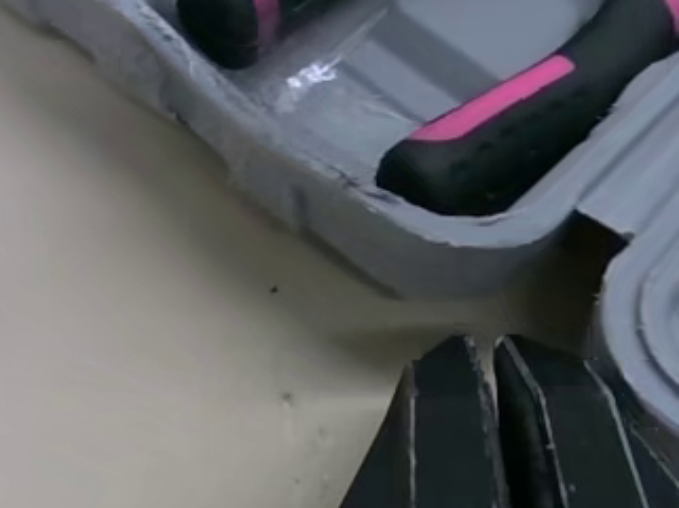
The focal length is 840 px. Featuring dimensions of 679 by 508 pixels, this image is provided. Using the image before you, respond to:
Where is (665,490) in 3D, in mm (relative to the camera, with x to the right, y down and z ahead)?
(25, 18, 60)

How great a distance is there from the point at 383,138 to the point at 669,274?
0.148 ft

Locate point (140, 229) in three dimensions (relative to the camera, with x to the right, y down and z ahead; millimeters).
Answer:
(-26, -3, 114)

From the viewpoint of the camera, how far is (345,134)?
11.7 centimetres

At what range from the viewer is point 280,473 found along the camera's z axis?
0.320 ft

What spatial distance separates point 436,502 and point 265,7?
0.257 feet

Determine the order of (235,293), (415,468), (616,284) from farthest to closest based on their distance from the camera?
(235,293)
(616,284)
(415,468)

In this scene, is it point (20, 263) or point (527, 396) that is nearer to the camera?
point (527, 396)

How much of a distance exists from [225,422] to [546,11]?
0.079m

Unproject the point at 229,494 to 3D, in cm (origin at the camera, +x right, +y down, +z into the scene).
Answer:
(-1.3, 2.8, 9.6)

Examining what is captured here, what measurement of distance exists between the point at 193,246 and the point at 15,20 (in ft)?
0.154

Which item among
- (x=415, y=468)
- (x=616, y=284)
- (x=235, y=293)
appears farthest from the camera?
(x=235, y=293)

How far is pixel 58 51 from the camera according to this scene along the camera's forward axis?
0.128 metres

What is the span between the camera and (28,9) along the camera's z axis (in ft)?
0.424

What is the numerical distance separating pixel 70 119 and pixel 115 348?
3.6 cm

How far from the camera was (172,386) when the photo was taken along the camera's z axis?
104 mm

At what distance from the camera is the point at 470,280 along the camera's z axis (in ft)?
0.319

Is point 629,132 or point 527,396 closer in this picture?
point 527,396

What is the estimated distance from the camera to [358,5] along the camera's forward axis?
12.8cm

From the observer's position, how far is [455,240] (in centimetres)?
9.1

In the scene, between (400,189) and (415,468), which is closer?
(415,468)

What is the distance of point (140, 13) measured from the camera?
112 millimetres

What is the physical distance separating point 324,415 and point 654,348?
4.1 cm
